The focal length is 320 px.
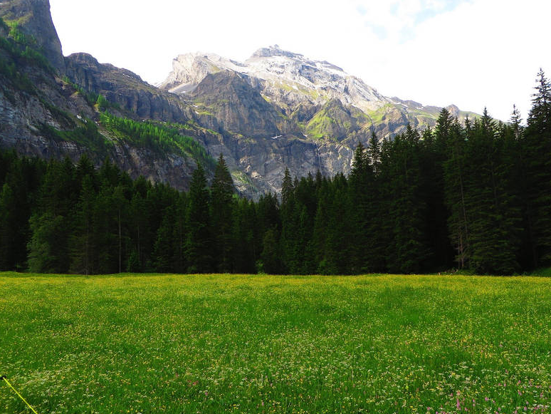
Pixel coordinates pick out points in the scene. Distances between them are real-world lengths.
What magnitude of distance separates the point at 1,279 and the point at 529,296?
62771 mm

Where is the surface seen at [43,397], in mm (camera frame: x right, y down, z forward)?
(-6310, 5183, 9311)

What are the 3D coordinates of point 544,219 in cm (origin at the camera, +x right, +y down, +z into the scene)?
(3794, 180, 4401)

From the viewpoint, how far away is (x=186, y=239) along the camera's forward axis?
236ft

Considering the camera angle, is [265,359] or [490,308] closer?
[265,359]

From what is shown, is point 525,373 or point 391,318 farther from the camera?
point 391,318

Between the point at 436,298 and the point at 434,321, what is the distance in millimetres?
6864

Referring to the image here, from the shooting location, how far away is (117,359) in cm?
1281

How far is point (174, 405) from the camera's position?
874cm

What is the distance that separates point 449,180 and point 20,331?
185 feet

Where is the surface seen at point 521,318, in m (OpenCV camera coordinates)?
(12.49, 5.62, 16.09)

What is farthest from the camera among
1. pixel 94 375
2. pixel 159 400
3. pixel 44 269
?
pixel 44 269

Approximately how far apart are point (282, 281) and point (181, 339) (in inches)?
997

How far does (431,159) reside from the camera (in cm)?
6309

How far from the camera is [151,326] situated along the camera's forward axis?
18.2 metres

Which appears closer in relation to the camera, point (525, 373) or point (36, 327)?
point (525, 373)

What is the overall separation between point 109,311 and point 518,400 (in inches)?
906

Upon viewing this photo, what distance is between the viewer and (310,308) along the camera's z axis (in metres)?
21.5

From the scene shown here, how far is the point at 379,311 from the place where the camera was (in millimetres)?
20138

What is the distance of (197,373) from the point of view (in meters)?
10.9

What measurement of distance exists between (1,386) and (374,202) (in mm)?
58126

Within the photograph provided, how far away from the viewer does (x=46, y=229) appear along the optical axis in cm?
6777

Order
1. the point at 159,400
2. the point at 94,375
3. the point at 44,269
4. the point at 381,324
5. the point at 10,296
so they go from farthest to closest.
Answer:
the point at 44,269 → the point at 10,296 → the point at 381,324 → the point at 94,375 → the point at 159,400
